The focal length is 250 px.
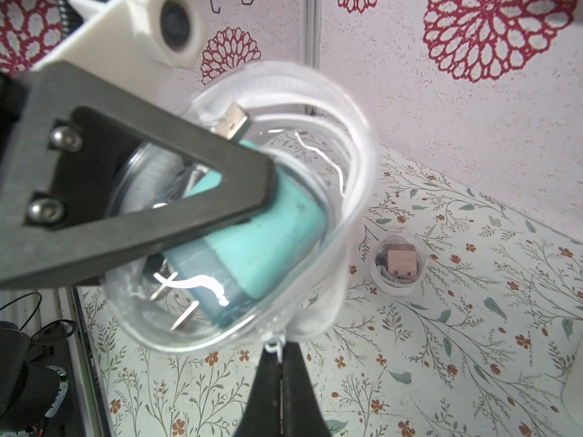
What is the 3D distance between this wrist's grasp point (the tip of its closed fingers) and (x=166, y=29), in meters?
0.144

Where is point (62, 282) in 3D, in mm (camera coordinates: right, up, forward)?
(-68, -18, 69)

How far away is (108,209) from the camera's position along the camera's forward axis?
81 mm

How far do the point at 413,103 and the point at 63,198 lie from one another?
651 mm

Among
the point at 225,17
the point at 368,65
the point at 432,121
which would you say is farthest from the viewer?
the point at 368,65

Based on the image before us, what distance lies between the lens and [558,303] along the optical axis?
38.1cm

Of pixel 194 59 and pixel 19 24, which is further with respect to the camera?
pixel 19 24

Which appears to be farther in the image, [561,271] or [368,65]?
[368,65]

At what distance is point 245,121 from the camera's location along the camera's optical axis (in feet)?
0.280

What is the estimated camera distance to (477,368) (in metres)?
0.331

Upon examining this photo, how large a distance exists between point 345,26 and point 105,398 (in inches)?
31.75

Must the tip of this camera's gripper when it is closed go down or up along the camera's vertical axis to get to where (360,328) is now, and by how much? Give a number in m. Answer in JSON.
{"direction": "down", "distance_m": 0.100}

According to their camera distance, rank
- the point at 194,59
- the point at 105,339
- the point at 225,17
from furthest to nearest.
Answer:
the point at 225,17 → the point at 105,339 → the point at 194,59

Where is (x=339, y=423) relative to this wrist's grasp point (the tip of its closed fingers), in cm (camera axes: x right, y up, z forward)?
(5.9, -17.9, 20.2)

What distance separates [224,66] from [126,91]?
1.903ft

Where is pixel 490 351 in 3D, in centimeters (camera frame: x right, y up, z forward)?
(26.6, -16.7, 34.3)

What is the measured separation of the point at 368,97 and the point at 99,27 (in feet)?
2.122

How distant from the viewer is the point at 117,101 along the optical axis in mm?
70

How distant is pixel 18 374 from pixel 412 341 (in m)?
0.475

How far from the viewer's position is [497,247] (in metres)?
0.444

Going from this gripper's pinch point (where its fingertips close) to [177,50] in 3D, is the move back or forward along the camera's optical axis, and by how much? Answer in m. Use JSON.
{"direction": "forward", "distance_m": 0.022}

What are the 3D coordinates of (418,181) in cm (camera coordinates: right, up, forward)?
(28.1, 7.7, 55.6)

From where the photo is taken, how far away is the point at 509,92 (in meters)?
0.439

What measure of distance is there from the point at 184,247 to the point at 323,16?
74.2 centimetres

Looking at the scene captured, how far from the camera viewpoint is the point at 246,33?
0.553 metres

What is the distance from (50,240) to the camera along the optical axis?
0.061m

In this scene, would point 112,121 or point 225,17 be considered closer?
point 112,121
